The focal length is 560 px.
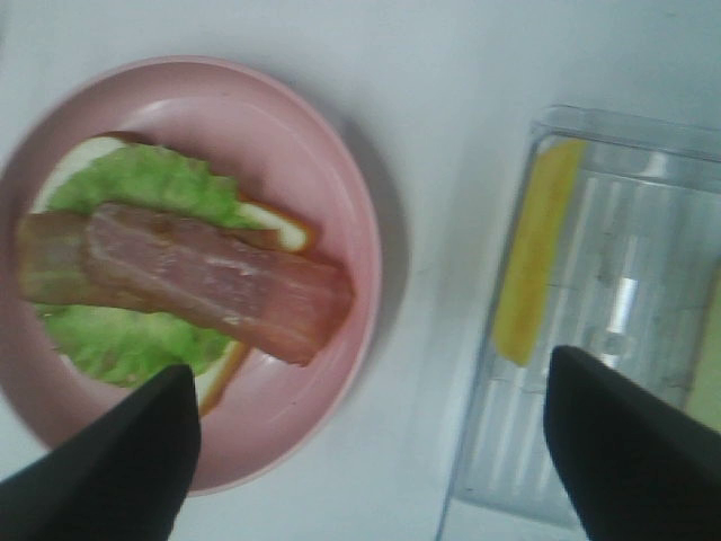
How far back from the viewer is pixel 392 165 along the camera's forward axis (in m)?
0.286

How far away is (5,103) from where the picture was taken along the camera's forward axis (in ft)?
1.025

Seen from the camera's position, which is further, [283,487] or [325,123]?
[283,487]

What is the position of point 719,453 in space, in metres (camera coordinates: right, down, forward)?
(0.049, 0.028, 0.078)

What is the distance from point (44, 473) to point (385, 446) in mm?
231

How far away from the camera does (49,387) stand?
0.967ft

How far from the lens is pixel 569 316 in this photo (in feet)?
0.911

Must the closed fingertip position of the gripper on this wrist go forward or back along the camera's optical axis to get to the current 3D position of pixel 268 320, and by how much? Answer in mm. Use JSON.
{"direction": "forward", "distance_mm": 140}

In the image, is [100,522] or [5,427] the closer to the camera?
[100,522]

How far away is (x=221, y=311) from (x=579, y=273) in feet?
0.567

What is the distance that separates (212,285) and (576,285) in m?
0.175

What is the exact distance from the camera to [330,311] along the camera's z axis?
0.879ft

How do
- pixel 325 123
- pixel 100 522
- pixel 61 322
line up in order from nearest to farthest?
pixel 100 522 → pixel 325 123 → pixel 61 322

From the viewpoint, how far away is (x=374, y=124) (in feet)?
0.939

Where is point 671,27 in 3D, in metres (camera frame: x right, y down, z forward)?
(0.146, -0.105, 0.267)

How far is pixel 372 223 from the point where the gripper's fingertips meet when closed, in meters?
0.143

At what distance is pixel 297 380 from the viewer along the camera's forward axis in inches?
11.31

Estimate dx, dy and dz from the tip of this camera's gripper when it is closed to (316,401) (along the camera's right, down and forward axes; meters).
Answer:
(-0.022, 0.042, 0.152)

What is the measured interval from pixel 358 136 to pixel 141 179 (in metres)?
0.108

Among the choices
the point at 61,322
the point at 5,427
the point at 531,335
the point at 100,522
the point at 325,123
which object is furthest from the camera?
the point at 5,427

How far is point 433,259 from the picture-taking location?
0.285 metres

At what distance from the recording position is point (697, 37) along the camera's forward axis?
0.873 feet

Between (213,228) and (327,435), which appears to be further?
(327,435)

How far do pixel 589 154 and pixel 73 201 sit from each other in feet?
0.824

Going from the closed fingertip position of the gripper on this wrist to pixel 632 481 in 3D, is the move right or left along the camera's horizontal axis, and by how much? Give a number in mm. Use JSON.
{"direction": "right", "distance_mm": 41}

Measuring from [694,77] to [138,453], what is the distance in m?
0.284

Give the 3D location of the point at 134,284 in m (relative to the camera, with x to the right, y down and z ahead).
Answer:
(-0.108, 0.016, 0.271)
